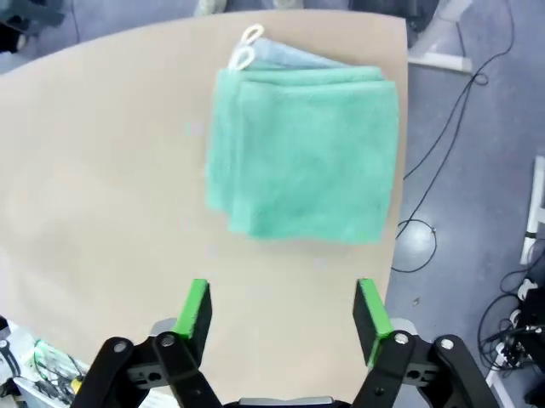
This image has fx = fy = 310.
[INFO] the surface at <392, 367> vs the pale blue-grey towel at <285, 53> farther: The pale blue-grey towel at <285, 53>
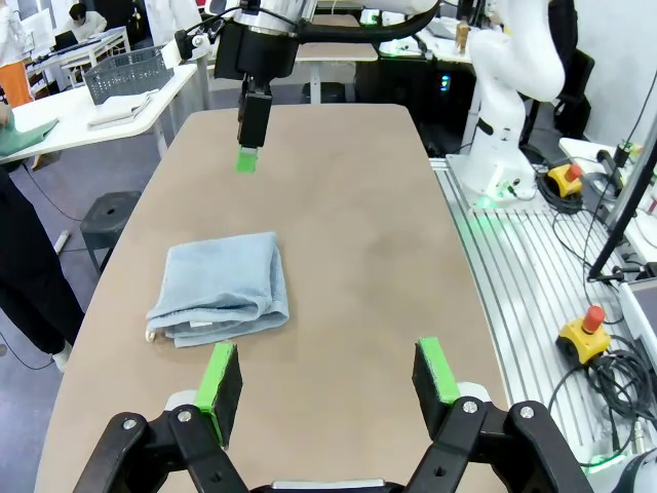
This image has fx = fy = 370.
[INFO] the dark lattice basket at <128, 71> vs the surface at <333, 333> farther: The dark lattice basket at <128, 71>
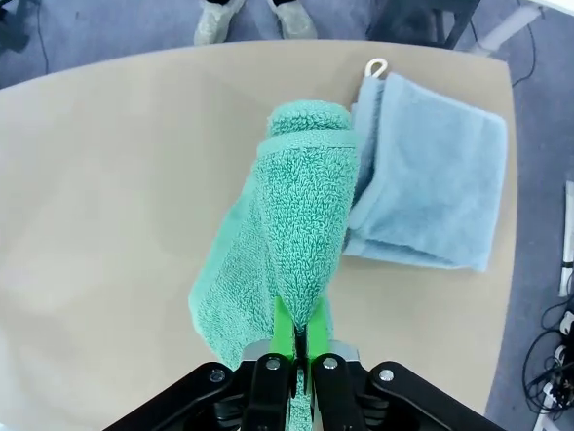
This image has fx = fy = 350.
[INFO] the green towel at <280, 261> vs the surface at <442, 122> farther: The surface at <442, 122>
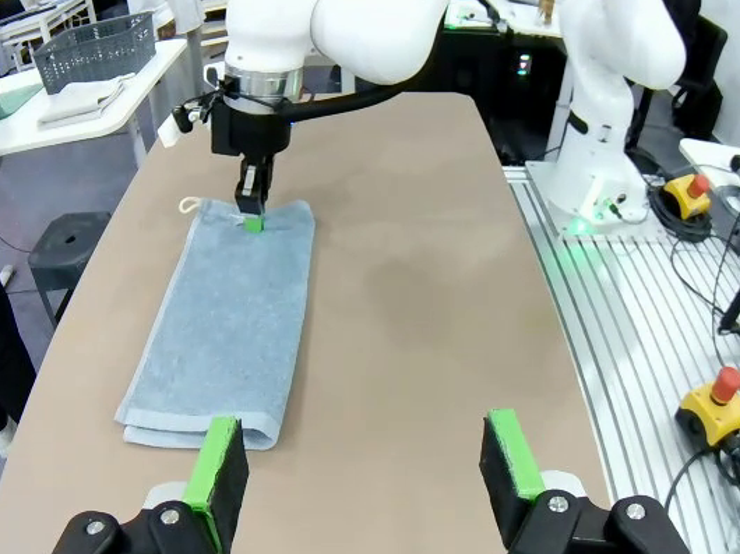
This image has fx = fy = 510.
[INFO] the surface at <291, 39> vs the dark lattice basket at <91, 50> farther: The dark lattice basket at <91, 50>
